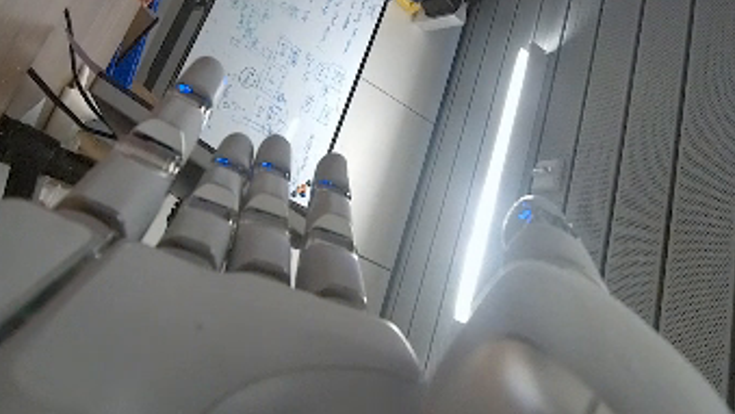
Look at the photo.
### Compute the depth difference, the spot at x=228, y=50 minus the spot at x=647, y=222. [centimetres]
45 cm

### Looking at this photo, what's the depth of the spot at x=230, y=111, in centimetres?
208 cm

### Please report the distance between the lens and the spot at x=330, y=61. [centimetres]
232 cm

### What's the depth to the spot at x=445, y=319, in centimetres?
226 cm

### Calculate the distance from the spot at x=330, y=61 to the spot at x=228, y=50. [centimetres]
50 cm

